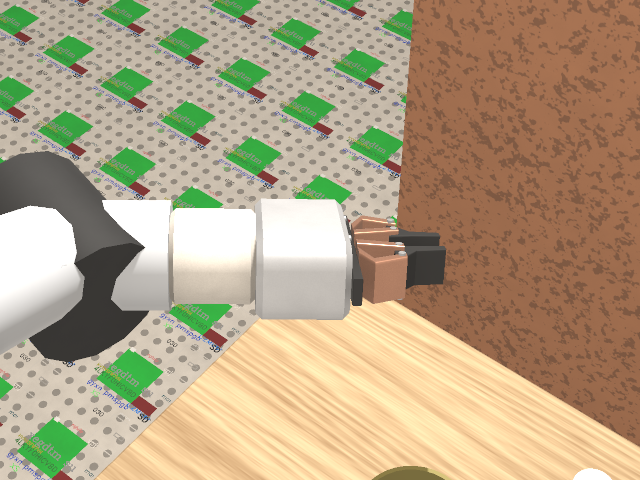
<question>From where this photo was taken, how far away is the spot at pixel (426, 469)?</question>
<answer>0.791 meters.</answer>
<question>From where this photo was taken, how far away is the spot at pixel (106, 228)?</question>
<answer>0.658 meters.</answer>
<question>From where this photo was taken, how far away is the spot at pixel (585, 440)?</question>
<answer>0.915 meters.</answer>
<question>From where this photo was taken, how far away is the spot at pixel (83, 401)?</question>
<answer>2.057 meters.</answer>
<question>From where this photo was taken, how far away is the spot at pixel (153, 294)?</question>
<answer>0.674 meters.</answer>
